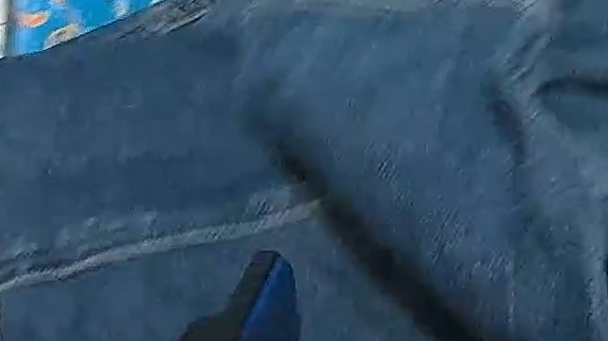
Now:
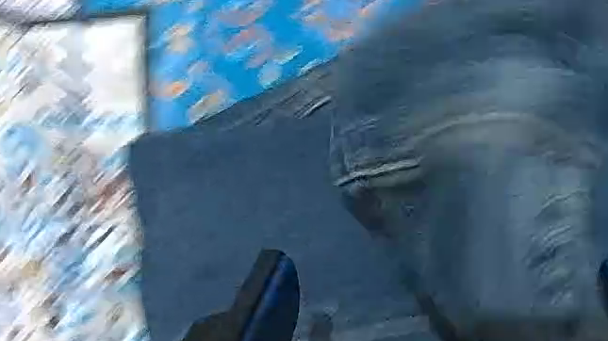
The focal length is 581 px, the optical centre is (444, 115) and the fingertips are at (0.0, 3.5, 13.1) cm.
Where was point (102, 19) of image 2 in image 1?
out of view
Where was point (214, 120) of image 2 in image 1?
[67, 47]
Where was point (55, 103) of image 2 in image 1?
out of view
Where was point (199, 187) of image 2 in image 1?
[48, 109]
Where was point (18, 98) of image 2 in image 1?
out of view
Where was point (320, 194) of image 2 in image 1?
[154, 114]
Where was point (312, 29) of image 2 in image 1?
out of view
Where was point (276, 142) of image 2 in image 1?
[116, 69]
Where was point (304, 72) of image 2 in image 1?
[152, 4]
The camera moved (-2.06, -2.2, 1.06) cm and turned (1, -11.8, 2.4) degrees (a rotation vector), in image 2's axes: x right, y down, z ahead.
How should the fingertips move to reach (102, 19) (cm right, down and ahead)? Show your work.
Same point in image 1: out of view, so can't triangulate
Depth by eye ~ 23.4 cm
Right of the camera ~ -15.9 cm
Down from the camera ~ -4.5 cm
From the fingertips = (right, down, depth) - fingertips = (-15.9, -4.5, 23.4) - (0.0, 3.5, 13.1) = (-15.9, -8.0, 10.3) cm
Is that point where the fingertips would close? no
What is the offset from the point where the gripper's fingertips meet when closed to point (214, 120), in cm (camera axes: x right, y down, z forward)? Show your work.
Same point in image 1: (67, 47)
Lens distortion: too large to triangulate
Depth by eye ~ 22.8 cm
Right of the camera ~ -9.5 cm
Down from the camera ~ 0.2 cm
From the fingertips = (right, down, depth) - fingertips = (-9.5, 0.2, 22.8) - (0.0, 3.5, 13.1) = (-9.5, -3.3, 9.7) cm
Is that point where the fingertips would close? no
